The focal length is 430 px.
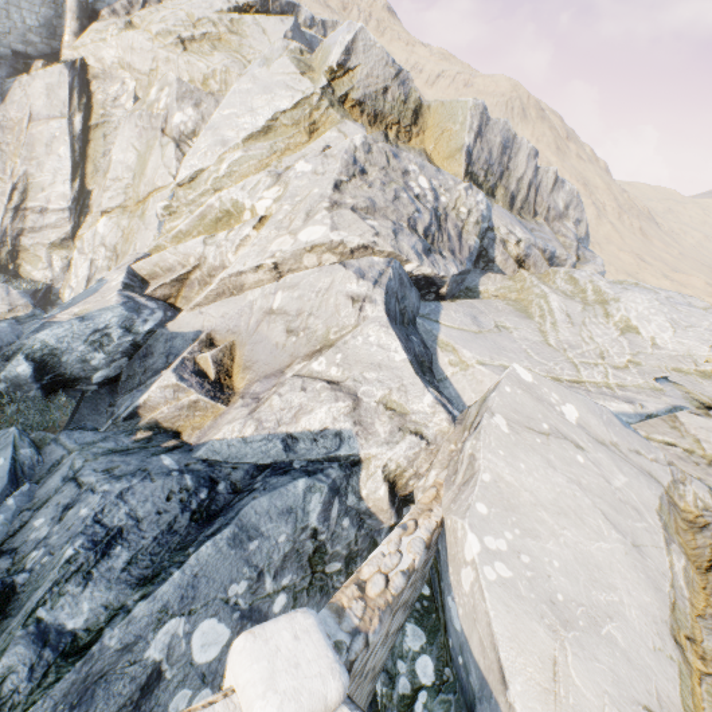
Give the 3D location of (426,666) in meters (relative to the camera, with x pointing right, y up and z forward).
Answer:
(0.92, -3.99, 5.58)

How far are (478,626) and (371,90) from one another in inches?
840

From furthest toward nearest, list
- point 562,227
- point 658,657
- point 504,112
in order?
point 504,112, point 562,227, point 658,657

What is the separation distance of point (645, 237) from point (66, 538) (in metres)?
67.3

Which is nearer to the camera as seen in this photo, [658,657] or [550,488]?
[658,657]

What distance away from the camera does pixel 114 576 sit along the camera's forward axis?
5058mm

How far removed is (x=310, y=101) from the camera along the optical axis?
18.6m

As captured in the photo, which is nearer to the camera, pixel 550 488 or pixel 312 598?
pixel 550 488

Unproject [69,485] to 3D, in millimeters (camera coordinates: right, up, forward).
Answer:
(-4403, -1989, 6857)

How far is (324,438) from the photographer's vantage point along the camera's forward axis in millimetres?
6900

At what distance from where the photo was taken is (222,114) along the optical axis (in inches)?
768

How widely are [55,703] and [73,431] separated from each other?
5981mm

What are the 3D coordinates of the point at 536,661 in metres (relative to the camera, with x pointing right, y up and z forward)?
(1.65, -2.77, 3.91)

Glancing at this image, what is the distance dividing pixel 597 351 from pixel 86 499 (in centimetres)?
1078

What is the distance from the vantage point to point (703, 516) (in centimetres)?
541

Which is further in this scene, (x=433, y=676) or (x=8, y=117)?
(x=8, y=117)

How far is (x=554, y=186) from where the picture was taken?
24.9 m

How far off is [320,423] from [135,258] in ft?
34.9

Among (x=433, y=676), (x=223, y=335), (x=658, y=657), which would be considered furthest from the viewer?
(x=223, y=335)

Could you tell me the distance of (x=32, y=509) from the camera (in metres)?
6.83

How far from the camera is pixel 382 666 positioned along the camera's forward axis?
5599 mm

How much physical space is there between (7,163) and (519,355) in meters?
30.7

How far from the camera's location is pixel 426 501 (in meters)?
5.53
